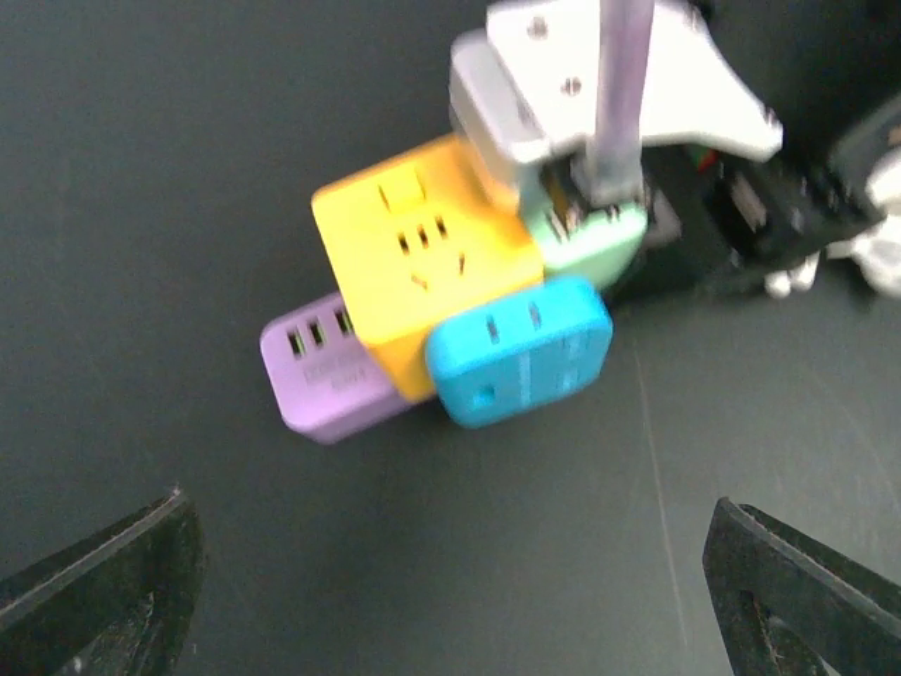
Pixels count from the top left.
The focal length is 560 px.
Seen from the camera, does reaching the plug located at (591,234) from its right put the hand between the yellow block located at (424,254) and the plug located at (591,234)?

no

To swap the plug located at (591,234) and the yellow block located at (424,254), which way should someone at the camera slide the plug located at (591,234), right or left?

left

